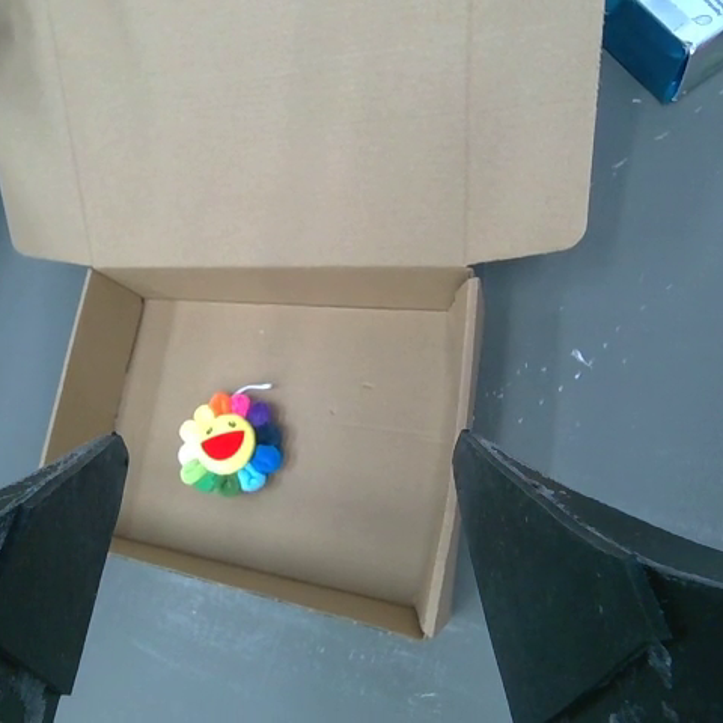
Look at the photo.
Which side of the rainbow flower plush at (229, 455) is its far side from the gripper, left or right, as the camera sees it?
Left.

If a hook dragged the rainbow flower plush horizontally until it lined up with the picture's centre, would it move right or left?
Right.

